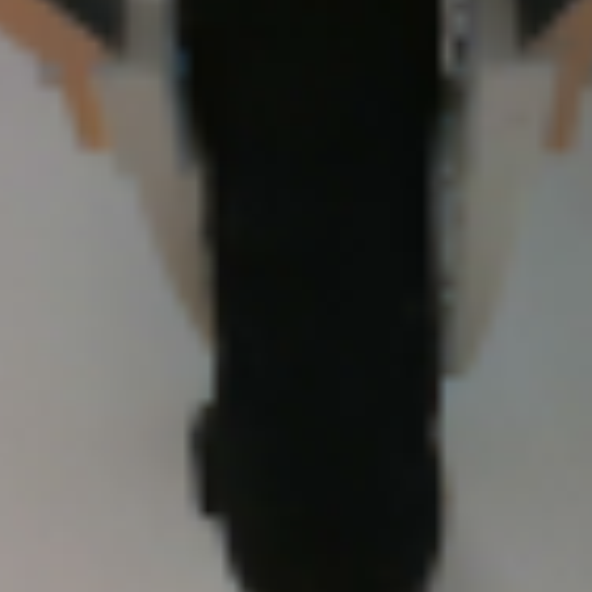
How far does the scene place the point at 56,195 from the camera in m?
0.325

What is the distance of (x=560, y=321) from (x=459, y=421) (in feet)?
0.119

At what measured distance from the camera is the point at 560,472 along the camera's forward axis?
0.336 metres

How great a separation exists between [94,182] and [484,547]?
13.6 centimetres

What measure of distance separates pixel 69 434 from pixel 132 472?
18 millimetres

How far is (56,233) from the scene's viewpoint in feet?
1.072

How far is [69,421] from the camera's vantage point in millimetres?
336

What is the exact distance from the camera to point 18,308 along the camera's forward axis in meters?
0.331

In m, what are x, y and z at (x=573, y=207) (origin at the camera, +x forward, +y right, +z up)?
(0.322, 0.068, 0.022)

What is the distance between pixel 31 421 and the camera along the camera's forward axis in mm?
337

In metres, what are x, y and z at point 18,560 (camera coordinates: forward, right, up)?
(0.345, -0.070, -0.068)

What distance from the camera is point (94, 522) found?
1.121ft

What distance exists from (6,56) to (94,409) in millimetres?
88

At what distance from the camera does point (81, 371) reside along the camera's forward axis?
0.334 metres

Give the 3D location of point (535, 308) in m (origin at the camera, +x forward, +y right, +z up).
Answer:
(0.327, 0.060, -0.003)

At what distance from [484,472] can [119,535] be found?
0.094m

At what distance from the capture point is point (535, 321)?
32.8 centimetres

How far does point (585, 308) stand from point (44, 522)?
14.7 cm
